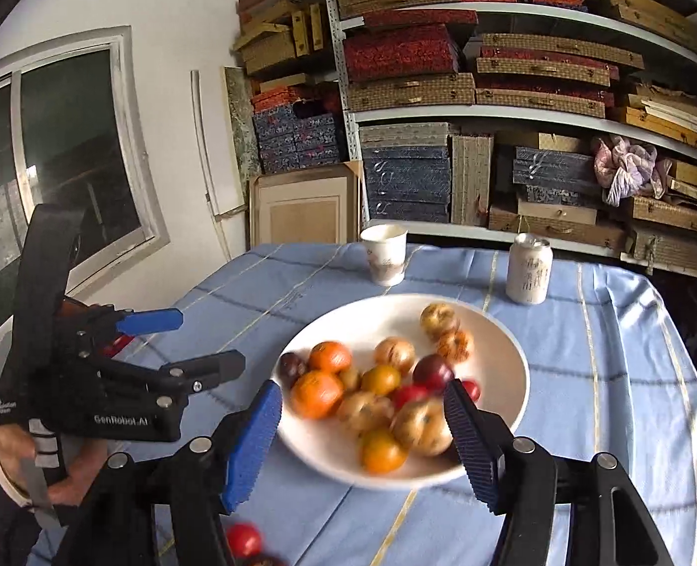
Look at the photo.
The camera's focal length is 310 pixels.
Input: How far away from the viewer does the spot at <395, 463> sit?
a: 0.197 m
b: 0.375 m
Output: a: 0.197 m
Input: Could you figure out which of the spot at <261, 101> and the spot at <148, 477> is farther away?
a: the spot at <148, 477>
b: the spot at <261, 101>
Output: b: the spot at <261, 101>
Input: Does the spot at <349, 386> or the spot at <319, 235> sit farther from the camera?
a: the spot at <319, 235>
b: the spot at <349, 386>
Output: a: the spot at <319, 235>
Input: distance camera the spot at <385, 218>
a: 2.723 m
b: 1.429 m
Output: b: 1.429 m
Input: depth of the spot at <228, 395>
a: 0.609 m
b: 1.130 m
c: 0.177 m
d: 0.328 m
Output: d: 0.328 m
